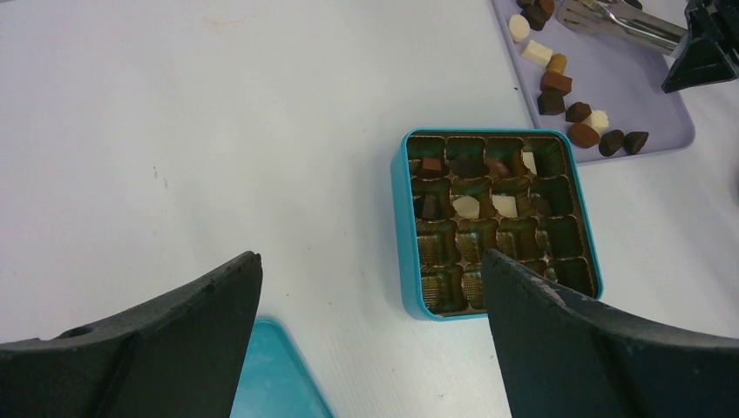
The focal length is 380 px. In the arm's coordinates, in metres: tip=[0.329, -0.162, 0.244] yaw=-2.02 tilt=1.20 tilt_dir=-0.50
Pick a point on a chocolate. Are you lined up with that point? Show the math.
Chocolate: pixel (583, 137)
Spot straight below the gripper: (341, 302)
Error right in the picture ≈ 0.283 m
Error up in the picture ≈ 0.190 m
Picture right, in the arm's axes = (cos(yaw), sin(yaw)) = (cos(-2.02), sin(-2.02)) = (-0.434, -0.901)
Picture up, in the arm's axes = (-sin(yaw), cos(yaw)) = (0.901, -0.434)
Move = error right · picture right + error up · picture up = 0.283 · (-0.434, -0.901) + 0.190 · (0.901, -0.434) = (0.048, -0.337) m
New position = tip + move = (0.329, -0.162) + (0.048, -0.337) = (0.377, -0.499) m
Distance to move = √(0.048² + (-0.337)²) = 0.340 m
Lined up (within 0.02 m)? 0.340 ≥ 0.02, so no
